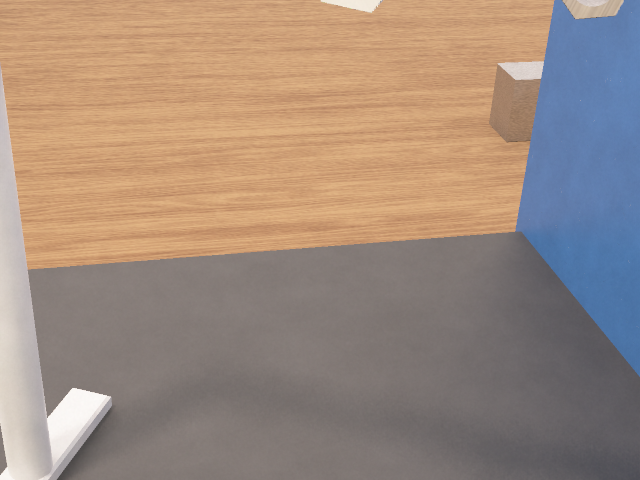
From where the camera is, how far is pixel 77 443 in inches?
24.47

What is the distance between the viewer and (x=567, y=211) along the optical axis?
81.9 cm

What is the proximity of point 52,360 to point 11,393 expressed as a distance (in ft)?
0.530

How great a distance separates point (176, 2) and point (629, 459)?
4175 millimetres

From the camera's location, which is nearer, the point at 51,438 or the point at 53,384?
the point at 51,438

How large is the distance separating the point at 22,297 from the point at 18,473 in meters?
0.128

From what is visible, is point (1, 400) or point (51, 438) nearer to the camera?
point (1, 400)

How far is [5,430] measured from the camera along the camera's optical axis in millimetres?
567

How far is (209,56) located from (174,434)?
132.51 inches

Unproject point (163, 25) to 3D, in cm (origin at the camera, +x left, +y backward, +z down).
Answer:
(69.7, -419.9, -95.5)

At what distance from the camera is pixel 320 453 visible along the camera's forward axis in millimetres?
635

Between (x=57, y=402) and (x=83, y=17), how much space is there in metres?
3.852

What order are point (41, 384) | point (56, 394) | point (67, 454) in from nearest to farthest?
point (41, 384)
point (67, 454)
point (56, 394)

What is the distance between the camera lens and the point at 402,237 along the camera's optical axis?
2.645m

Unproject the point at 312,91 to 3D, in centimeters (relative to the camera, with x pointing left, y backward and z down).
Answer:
(2.9, -358.4, -56.4)

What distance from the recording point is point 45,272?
81.4 centimetres

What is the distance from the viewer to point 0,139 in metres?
0.476

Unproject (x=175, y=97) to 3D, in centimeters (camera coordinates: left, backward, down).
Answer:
(53.2, -347.1, -52.5)

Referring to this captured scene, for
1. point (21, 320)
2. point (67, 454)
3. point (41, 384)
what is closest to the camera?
point (21, 320)

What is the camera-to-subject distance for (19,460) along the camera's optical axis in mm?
576

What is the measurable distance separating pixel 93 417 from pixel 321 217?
209.9cm

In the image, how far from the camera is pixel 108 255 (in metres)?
2.494

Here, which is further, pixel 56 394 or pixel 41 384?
pixel 56 394
